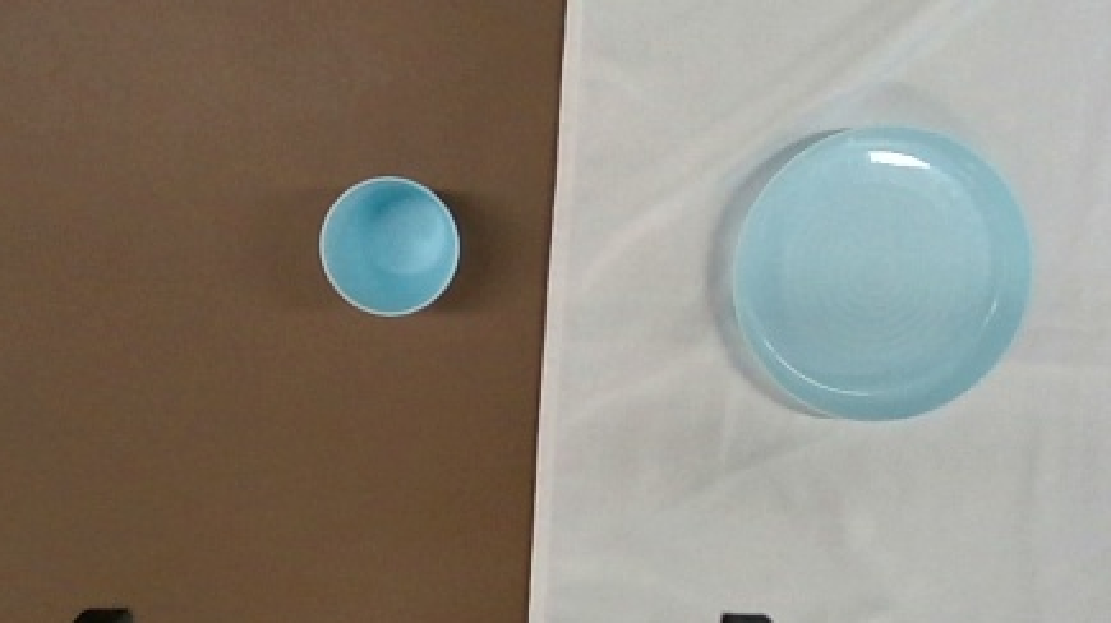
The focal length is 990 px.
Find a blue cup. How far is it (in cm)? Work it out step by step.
Position in the image: (394, 243)
Edges: (320, 246), (461, 246)
Span in the image = 461 − 320 = 141 px
Real span ≈ 8.5 cm
Distance = focal length × real span ÷ span in the image = 990 × 8.5 ÷ 141 = 59.7 cm
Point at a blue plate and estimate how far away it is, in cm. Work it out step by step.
Position in the image: (879, 269)
Edges: (718, 273), (1030, 273)
Span in the image = 1030 − 718 = 312 px
Real span ≈ 19.7 cm
Distance = focal length × real span ÷ span in the image = 990 × 19.7 ÷ 312 = 62.5 cm
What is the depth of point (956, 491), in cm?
64.7
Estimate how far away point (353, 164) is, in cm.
62.5
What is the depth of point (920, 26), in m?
0.61
